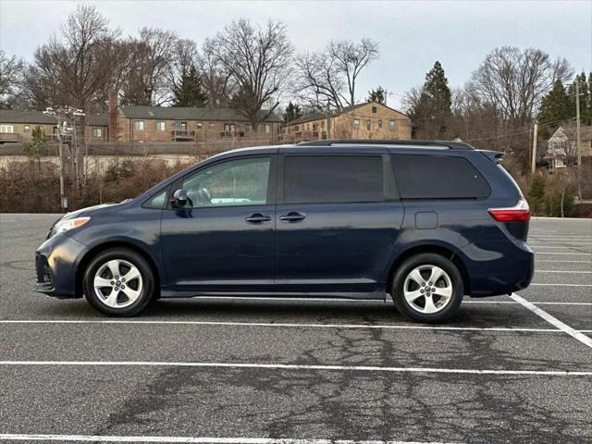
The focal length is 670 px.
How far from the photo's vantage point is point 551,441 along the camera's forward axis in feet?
12.6

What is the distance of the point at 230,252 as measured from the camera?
7.11 metres

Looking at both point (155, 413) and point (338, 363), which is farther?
point (338, 363)

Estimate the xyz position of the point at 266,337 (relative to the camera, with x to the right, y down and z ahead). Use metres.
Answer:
(-0.28, 1.12, 6.50)

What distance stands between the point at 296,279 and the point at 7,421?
355cm

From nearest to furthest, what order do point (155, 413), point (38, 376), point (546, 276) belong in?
point (155, 413) < point (38, 376) < point (546, 276)

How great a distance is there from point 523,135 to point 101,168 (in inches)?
1838

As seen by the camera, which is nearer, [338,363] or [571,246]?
[338,363]

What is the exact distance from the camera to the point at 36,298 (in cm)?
864

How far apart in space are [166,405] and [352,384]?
1.38 meters

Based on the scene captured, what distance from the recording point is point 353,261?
23.1 ft

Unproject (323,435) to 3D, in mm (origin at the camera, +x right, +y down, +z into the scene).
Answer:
(159, 1243, 3893)

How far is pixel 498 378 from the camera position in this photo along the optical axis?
5121mm

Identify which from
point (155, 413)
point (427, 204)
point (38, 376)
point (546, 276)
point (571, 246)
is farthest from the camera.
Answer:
point (571, 246)

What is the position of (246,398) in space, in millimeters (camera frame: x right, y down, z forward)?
(-337, 1201, 4551)

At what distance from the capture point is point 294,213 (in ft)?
23.3

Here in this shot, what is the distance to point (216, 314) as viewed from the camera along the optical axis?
304 inches

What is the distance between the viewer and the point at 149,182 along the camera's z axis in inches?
2237

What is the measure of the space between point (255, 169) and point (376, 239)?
153 cm

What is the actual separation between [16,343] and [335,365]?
2951 mm

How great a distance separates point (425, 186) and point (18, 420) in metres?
4.68

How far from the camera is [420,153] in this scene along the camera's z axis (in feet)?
24.0

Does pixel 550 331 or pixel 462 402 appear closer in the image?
pixel 462 402
